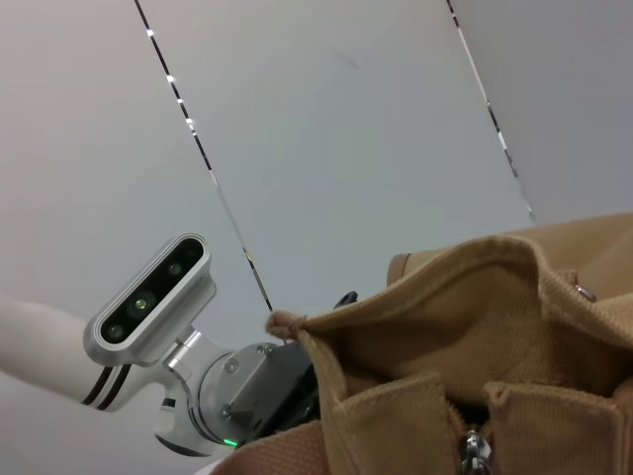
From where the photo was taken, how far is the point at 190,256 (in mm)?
316

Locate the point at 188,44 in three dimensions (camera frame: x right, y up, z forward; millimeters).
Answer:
(-172, 249, 771)

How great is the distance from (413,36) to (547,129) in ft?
0.739

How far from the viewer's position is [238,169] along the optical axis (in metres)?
0.790

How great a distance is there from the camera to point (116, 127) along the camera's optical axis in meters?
0.749

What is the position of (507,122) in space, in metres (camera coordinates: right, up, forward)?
(0.262, 0.166, 0.856)

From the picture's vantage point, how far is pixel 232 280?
0.788 m

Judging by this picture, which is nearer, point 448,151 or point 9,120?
point 9,120

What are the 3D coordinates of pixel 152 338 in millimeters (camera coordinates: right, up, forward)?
(-86, -51, 305)

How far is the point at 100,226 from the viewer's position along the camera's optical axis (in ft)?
2.448

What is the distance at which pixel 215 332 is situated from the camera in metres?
0.785

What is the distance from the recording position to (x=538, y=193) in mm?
861

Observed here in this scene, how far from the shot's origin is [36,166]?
727 mm

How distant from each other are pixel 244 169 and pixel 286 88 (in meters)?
0.123

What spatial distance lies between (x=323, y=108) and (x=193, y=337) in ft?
1.799

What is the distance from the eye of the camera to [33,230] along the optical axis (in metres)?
0.727

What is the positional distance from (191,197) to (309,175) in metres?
0.160

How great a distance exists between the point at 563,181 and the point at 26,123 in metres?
0.684

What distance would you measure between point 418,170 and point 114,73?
423mm
